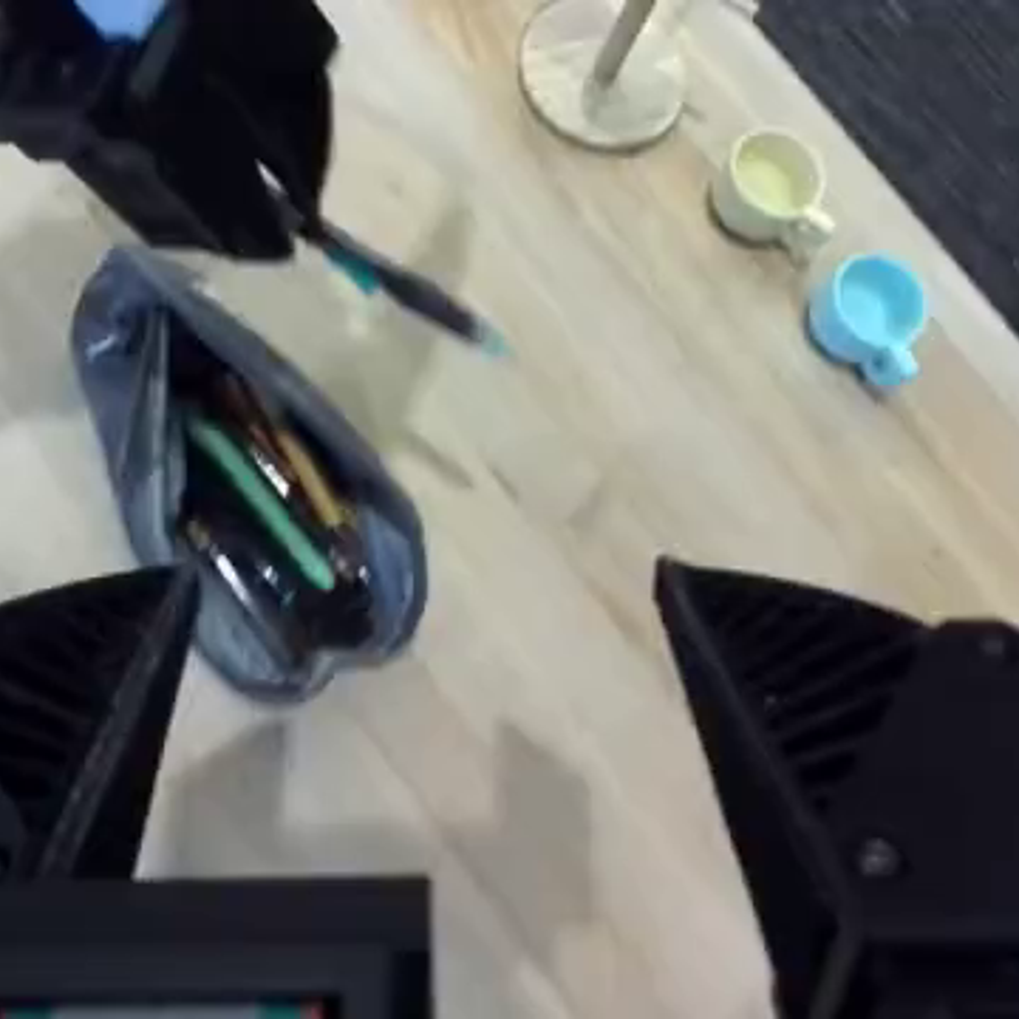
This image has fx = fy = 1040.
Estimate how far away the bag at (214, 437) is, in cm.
48.1
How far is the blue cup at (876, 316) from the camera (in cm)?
57.7
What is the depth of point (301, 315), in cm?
54.8
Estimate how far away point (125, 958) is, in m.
0.094
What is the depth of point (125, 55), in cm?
26.9
